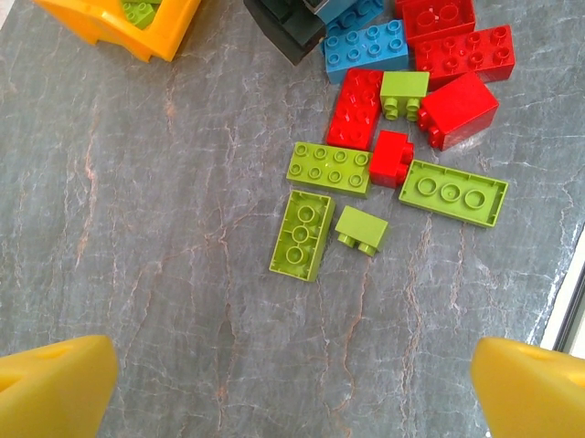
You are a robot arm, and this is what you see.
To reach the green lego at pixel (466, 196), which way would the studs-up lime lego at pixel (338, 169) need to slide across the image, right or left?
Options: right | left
right
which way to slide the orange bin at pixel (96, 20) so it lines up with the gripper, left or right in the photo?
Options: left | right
right
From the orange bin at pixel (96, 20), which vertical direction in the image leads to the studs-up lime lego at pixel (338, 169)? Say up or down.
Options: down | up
down
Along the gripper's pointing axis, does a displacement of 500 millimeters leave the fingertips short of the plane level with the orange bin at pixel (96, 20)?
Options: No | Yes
No
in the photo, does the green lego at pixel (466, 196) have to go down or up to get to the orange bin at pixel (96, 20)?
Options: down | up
up
